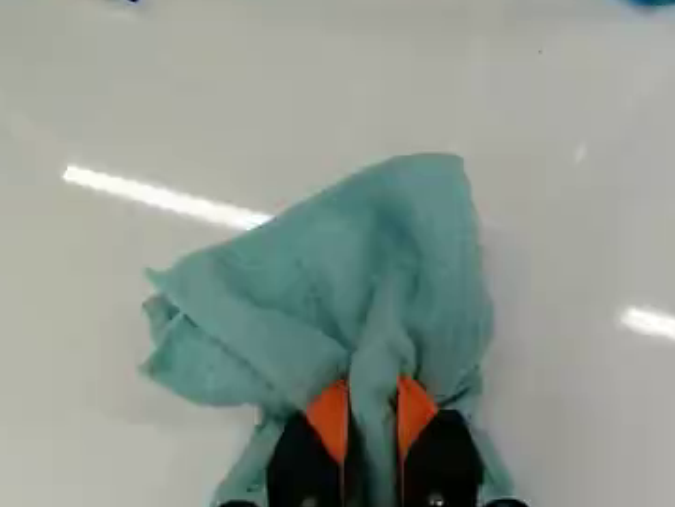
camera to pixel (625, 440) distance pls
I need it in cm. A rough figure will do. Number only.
18
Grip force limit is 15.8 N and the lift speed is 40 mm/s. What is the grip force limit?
The grip force limit is 15.8 N.
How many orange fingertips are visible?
Two orange fingertips.
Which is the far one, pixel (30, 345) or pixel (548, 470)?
pixel (30, 345)
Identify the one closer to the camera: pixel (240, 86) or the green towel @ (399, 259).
green towel @ (399, 259)
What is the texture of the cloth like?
The cloth looks soft and wrinkled, with loose folds.
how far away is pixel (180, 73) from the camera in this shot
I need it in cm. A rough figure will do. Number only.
30
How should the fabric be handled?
Pinch a fold and lift gently.
